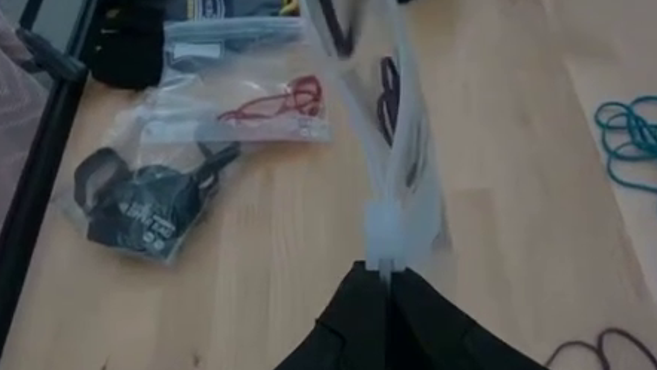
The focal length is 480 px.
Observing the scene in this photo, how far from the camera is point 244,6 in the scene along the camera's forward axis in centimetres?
49.5

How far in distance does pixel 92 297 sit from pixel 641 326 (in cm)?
39.3

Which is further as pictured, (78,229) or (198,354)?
(78,229)

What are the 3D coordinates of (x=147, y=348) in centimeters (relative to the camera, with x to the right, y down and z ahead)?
(-13.2, 11.9, 35.0)

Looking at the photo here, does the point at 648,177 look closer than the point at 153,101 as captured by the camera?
Yes

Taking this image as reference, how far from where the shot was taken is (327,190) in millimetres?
390

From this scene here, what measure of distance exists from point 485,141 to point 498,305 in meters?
0.135

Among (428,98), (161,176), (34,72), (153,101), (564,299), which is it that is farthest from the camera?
(34,72)

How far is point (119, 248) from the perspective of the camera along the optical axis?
1.222 ft

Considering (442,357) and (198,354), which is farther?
(198,354)

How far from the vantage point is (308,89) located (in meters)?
0.445

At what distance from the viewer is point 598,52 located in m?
0.413

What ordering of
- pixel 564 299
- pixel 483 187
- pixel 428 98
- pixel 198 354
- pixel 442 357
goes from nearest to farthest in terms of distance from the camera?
pixel 442 357, pixel 564 299, pixel 198 354, pixel 483 187, pixel 428 98

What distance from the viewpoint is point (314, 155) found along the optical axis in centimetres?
41.2

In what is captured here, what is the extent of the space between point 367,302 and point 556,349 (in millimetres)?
271

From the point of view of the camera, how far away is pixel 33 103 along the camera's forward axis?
4.099ft

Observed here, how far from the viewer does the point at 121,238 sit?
14.56 inches

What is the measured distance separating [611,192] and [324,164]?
220 millimetres

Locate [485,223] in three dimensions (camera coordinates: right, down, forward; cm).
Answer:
(11.5, 2.9, 35.1)

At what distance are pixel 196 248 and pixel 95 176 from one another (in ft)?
0.389

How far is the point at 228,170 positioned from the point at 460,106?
205mm

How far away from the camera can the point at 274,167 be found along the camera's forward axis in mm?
413

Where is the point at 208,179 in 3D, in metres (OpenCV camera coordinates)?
(-0.098, -0.005, 0.398)
